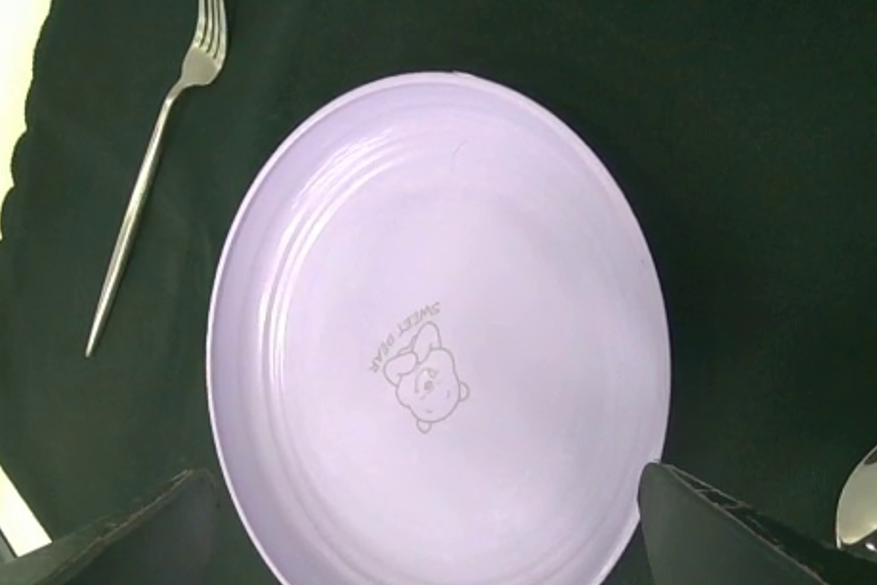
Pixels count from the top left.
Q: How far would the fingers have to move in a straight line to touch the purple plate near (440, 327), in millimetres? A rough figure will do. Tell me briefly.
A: That's about 127 millimetres.
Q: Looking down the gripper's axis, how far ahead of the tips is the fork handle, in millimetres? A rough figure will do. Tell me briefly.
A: The fork handle: 257 millimetres.
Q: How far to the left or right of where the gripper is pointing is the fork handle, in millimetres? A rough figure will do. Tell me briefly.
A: Around 129 millimetres left.
